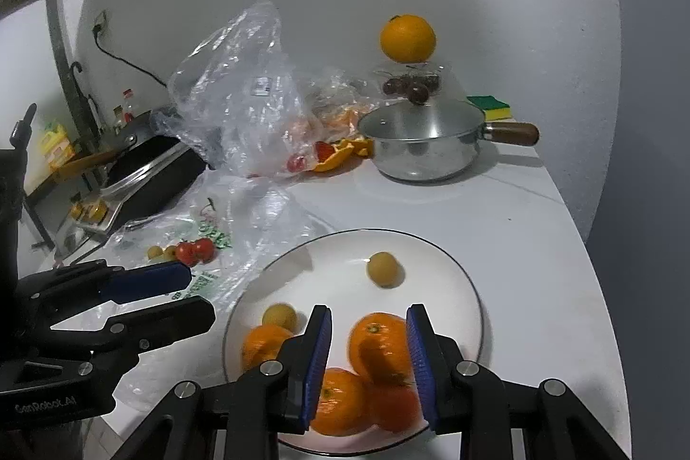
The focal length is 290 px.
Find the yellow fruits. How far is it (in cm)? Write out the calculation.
Location: (279, 316)
Opposite edges: (264, 311), (298, 321)
Size in the image = √((298 - 264)² + (321 - 311)²) = 35 px
Real size ≈ 2.6 cm
Distance from the camera = focal length · real size / size in the image = 290 · 2.6 / 35 = 21.5 cm
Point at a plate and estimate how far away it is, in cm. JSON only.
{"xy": [325, 267], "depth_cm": 25.3}
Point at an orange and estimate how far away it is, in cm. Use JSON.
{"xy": [380, 348], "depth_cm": 15.0}
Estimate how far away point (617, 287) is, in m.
0.360
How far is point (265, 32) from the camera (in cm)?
33.5
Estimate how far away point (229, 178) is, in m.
0.348
